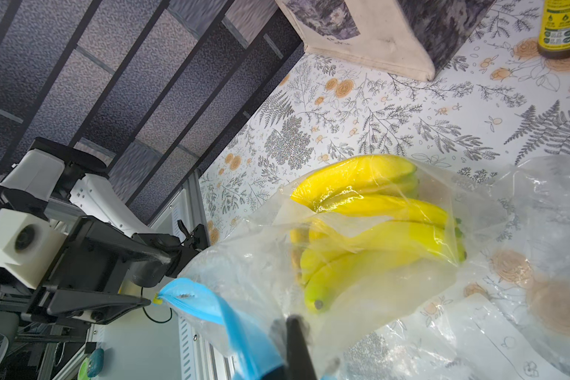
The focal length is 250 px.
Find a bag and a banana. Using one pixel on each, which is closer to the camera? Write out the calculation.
Bag: pixel (390, 19), depth ≈ 33.4 cm
Banana: pixel (377, 173), depth ≈ 26.0 cm
Depths: 26.0 < 33.4
Closer: banana
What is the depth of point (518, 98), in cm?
28.9
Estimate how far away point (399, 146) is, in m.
0.360
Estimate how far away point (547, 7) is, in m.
0.252
